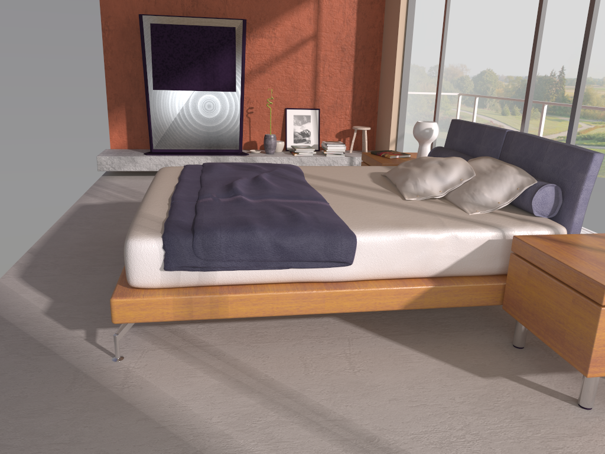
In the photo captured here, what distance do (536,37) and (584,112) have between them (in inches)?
748

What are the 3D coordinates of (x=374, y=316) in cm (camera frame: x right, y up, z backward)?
(40, -50, -291)

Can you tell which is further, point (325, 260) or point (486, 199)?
point (486, 199)

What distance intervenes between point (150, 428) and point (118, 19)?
5.60 m

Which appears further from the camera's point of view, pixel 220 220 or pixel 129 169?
pixel 129 169

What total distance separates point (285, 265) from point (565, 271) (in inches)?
47.1

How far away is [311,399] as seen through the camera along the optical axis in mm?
2156

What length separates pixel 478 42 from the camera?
845 inches

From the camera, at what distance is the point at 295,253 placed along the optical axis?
2415 mm

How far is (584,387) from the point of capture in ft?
6.99

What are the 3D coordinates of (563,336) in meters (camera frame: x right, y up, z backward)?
(1.08, -0.46, -2.18)

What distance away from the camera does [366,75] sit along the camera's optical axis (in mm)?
6927

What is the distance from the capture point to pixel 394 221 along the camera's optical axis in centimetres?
268

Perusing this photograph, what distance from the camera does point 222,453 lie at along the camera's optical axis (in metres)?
1.84

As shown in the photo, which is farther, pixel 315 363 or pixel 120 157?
pixel 120 157

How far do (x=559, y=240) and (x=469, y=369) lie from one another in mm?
739

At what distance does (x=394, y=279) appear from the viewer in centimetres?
262

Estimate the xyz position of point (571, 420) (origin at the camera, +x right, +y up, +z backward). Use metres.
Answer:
(1.06, -0.77, -2.07)

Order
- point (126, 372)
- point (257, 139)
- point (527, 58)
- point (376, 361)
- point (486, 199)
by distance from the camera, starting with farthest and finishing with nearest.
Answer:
point (527, 58)
point (257, 139)
point (486, 199)
point (376, 361)
point (126, 372)

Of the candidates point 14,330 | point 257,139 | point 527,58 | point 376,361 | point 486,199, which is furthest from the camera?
point 527,58

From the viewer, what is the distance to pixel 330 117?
7007 mm

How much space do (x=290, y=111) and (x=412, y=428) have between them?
17.8 ft

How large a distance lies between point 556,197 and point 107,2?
5544 millimetres
